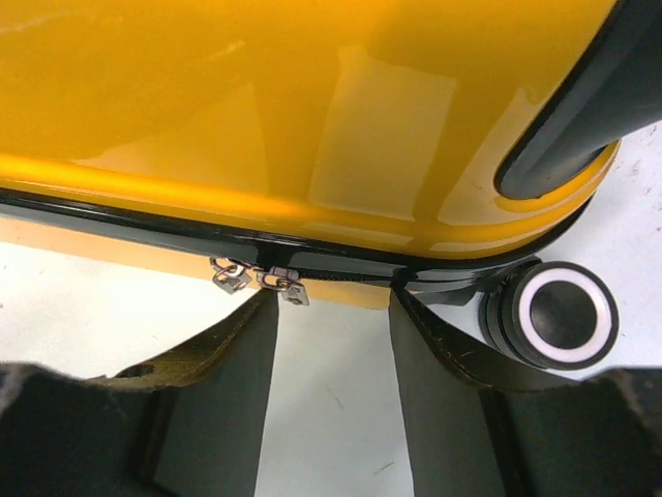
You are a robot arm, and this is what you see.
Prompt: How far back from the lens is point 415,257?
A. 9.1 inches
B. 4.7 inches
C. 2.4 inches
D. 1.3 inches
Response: B

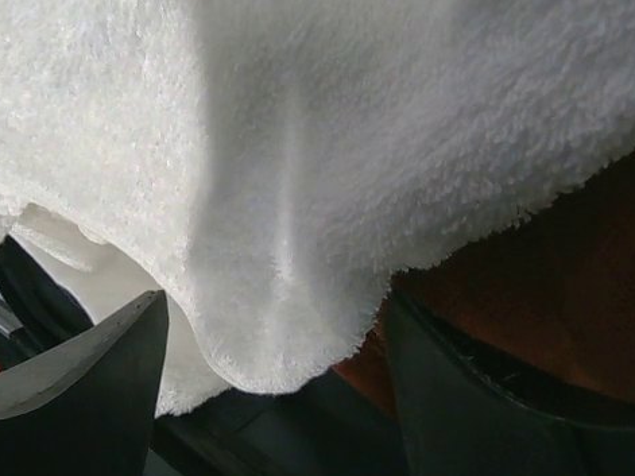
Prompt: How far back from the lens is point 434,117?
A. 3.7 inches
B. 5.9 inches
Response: A

